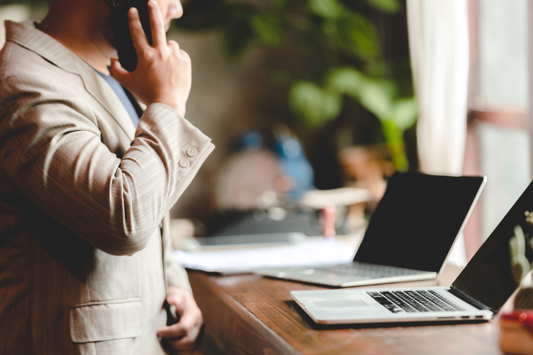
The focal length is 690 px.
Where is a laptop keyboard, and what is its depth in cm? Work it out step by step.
Location: (369, 270)
Opposite edges: (320, 267), (421, 272)
Apparent span = √((421 − 320)² + (272 − 267)²) = 101 px
Physical span ≈ 16.5 cm
Depth = focal length × physical span ÷ apparent span = 690 × 16.5 ÷ 101 = 112.7 cm
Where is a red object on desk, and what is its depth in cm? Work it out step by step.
Location: (329, 220)
Opposite edges: (329, 204), (329, 237)
Apparent span = 237 − 204 = 33 px
Physical span ≈ 7.6 cm
Depth = focal length × physical span ÷ apparent span = 690 × 7.6 ÷ 33 = 158.9 cm
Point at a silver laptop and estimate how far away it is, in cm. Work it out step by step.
Location: (402, 233)
Opposite edges: (262, 274), (485, 180)
Apparent span = √((485 − 262)² + (274 − 180)²) = 242 px
Physical span ≈ 40.1 cm
Depth = focal length × physical span ÷ apparent span = 690 × 40.1 ÷ 242 = 114.3 cm
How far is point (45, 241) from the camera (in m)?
0.974
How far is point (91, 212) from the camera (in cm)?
90.0
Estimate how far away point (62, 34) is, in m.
1.044
